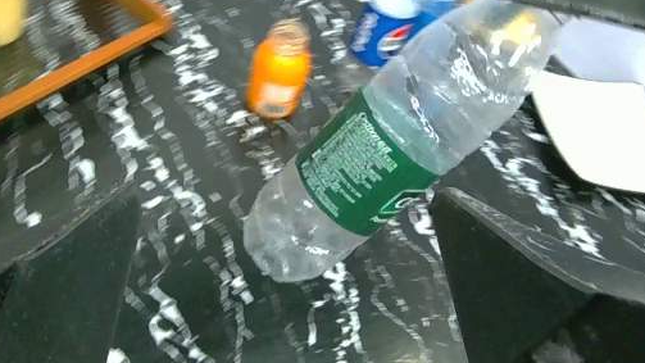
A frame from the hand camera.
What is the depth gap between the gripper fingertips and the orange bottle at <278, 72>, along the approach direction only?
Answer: Approximately 32.5cm
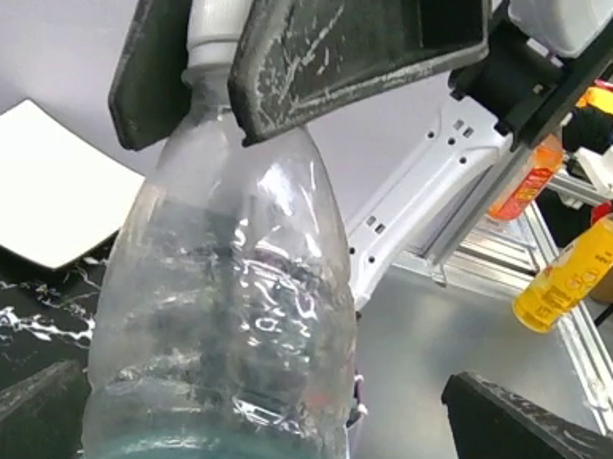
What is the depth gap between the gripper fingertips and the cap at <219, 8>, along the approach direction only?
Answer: Approximately 5.7cm
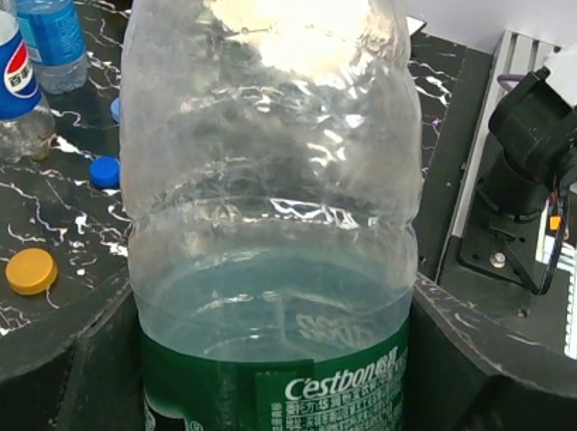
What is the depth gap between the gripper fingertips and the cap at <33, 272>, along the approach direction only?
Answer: Approximately 17.2cm
